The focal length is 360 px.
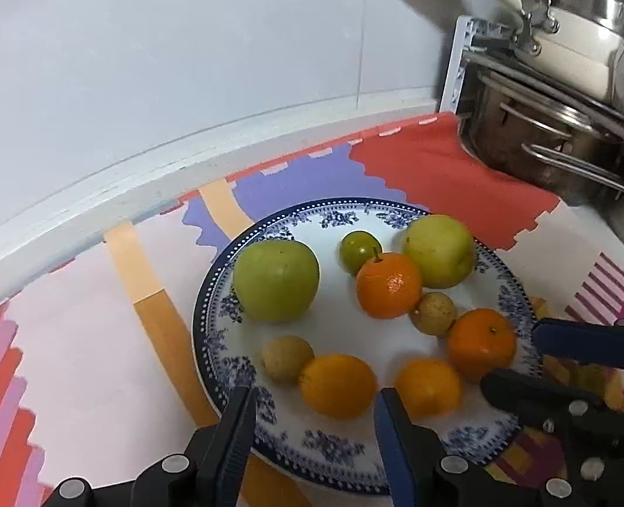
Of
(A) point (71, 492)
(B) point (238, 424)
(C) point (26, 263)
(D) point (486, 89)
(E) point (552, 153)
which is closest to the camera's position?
(A) point (71, 492)

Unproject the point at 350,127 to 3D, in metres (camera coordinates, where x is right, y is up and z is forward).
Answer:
(0.039, 0.133, 0.361)

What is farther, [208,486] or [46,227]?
[46,227]

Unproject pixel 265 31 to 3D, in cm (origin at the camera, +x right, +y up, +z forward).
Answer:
(-3.8, 18.8, 25.9)

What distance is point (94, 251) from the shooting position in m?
0.249

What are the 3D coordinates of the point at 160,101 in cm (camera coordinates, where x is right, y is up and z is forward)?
(-11.6, 12.2, 24.5)

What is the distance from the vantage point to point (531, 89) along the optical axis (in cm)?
29.5

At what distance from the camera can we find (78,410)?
0.541 ft

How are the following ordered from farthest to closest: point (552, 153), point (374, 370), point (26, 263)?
point (552, 153)
point (26, 263)
point (374, 370)

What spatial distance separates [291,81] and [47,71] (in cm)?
20.9

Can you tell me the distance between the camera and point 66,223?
0.232 metres

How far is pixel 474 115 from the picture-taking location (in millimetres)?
387

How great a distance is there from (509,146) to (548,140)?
0.163 ft

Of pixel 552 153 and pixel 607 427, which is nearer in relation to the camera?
pixel 607 427

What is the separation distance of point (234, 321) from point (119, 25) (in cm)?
22.2

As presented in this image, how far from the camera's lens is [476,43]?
0.346 meters

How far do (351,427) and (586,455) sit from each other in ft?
0.386

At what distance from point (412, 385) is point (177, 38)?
27.7cm

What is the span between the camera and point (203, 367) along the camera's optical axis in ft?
0.581

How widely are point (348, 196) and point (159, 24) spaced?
0.214m

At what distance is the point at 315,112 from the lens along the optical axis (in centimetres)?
34.2

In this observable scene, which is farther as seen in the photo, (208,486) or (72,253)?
(72,253)

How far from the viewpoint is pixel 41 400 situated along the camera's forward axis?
16.6 cm
